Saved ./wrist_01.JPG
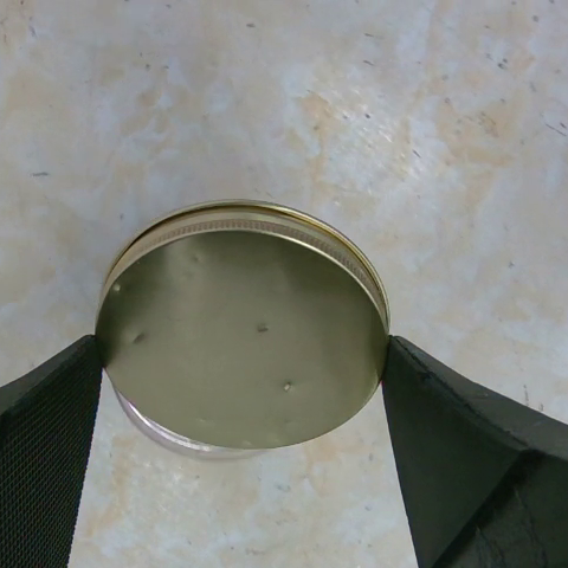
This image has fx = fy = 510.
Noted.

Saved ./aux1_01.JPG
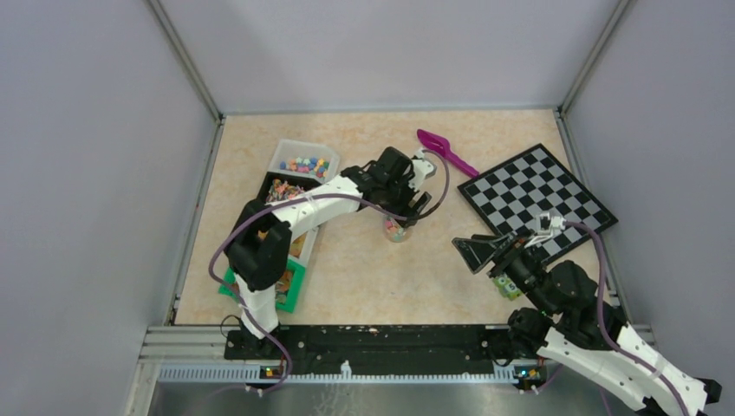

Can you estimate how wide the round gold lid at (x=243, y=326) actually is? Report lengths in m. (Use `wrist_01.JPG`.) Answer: Width-wise, the round gold lid at (x=243, y=326) comes in at 0.078 m.
